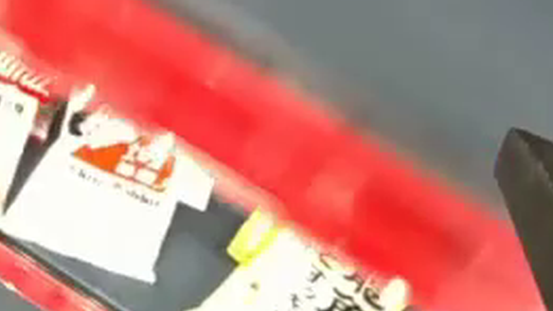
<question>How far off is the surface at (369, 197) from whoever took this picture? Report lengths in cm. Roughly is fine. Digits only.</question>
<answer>20</answer>
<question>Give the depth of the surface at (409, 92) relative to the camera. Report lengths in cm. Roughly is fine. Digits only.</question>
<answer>21</answer>
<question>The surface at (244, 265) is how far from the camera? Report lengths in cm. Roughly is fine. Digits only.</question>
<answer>59</answer>
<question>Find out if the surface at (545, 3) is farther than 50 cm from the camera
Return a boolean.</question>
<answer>false</answer>
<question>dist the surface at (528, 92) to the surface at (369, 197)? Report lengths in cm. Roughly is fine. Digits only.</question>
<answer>6</answer>
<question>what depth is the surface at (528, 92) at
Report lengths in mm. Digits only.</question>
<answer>216</answer>
